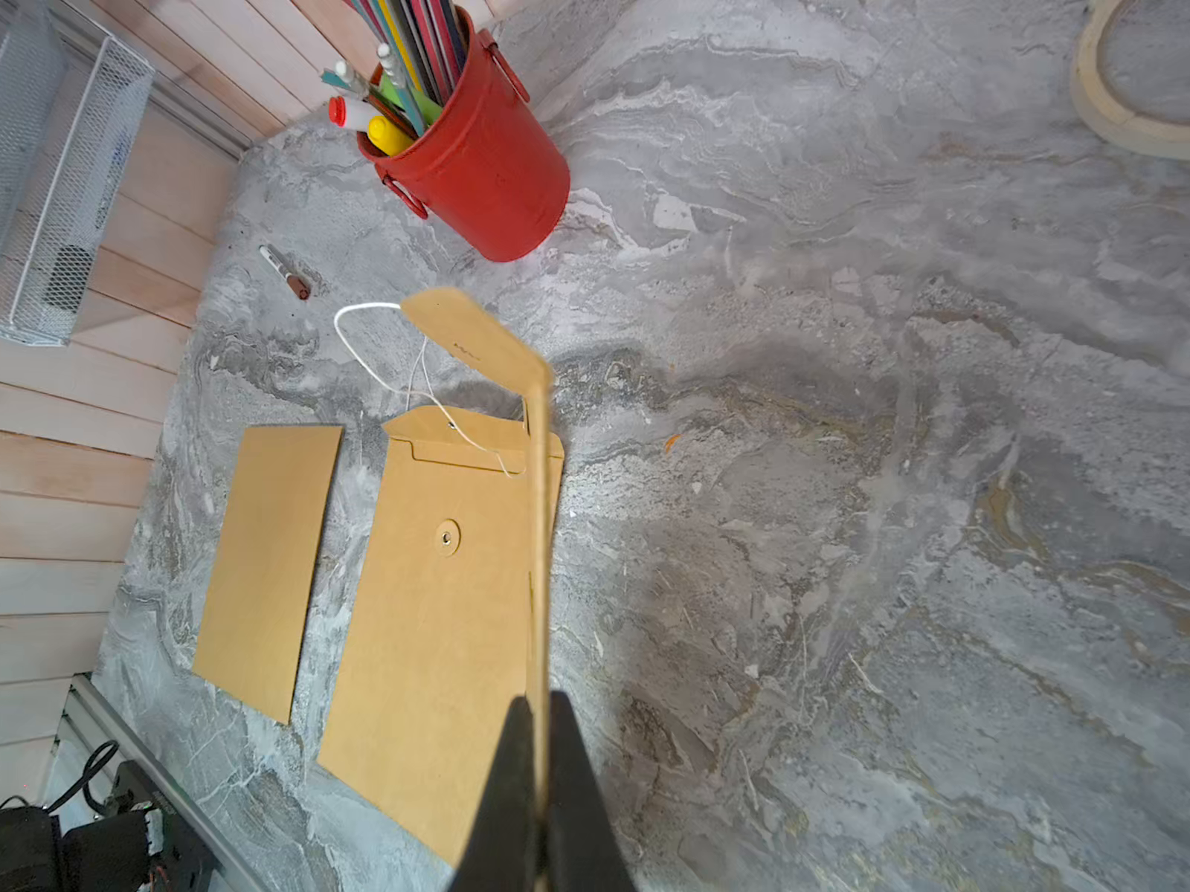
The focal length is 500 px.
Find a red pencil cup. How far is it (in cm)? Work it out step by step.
Location: (484, 169)
Opposite edges: (442, 114), (546, 235)
Size in the image = √((546 - 442)² + (235 - 114)²) = 160 px
Real size ≈ 10.7 cm
Depth = focal length × real size / size in the image = 500 × 10.7 / 160 = 33.4 cm
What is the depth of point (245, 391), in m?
0.580
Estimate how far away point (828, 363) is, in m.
0.250
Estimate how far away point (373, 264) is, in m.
0.491
